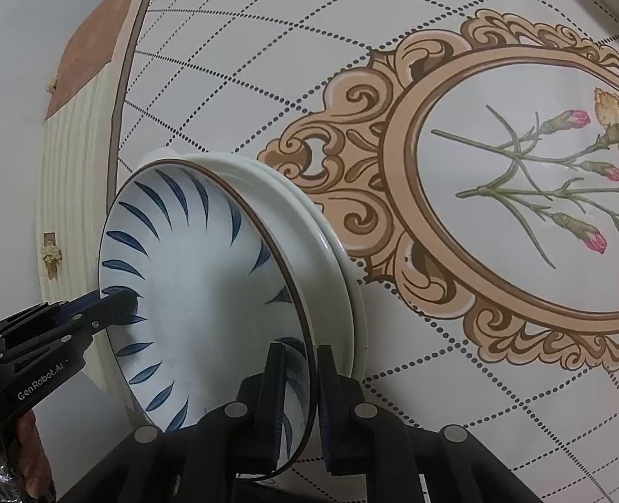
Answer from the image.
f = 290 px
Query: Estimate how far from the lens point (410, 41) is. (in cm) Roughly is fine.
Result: 13 cm
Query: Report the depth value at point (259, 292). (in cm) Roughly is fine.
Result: 13 cm
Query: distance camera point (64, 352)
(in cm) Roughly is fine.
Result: 10 cm
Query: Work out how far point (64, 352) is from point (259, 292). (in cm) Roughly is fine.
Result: 11 cm
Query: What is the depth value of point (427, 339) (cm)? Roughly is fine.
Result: 15 cm
